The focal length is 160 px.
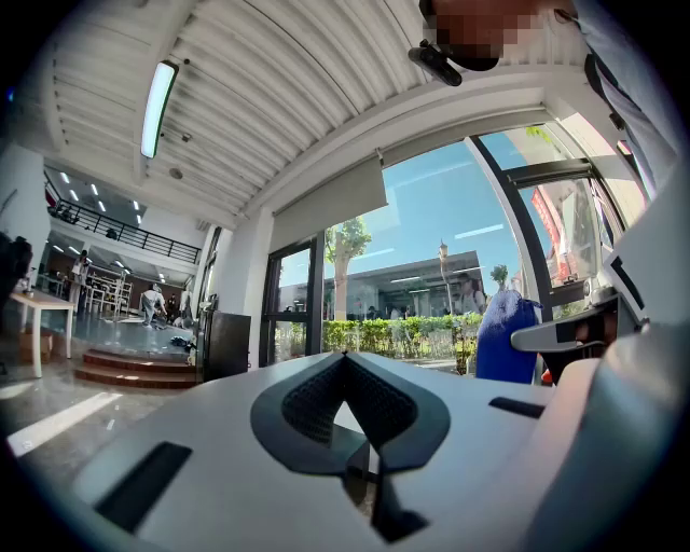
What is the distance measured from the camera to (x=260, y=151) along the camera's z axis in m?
1.626

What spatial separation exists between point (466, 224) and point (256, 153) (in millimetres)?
2431

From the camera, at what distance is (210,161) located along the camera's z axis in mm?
1572

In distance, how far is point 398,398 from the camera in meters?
0.066

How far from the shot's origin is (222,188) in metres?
2.069

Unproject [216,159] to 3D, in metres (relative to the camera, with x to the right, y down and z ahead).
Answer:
(-1.709, -1.547, 1.569)

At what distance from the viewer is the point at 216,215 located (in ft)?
7.807

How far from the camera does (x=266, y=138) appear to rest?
4.803 ft

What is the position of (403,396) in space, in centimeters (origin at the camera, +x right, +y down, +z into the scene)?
(2.8, 5.8, 6.4)

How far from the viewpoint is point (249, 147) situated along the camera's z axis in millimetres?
1534

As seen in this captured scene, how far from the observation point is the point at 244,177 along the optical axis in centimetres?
197.5

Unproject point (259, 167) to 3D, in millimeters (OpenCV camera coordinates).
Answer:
(-1168, -1477, 1867)

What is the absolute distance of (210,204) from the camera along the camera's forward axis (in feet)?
7.527
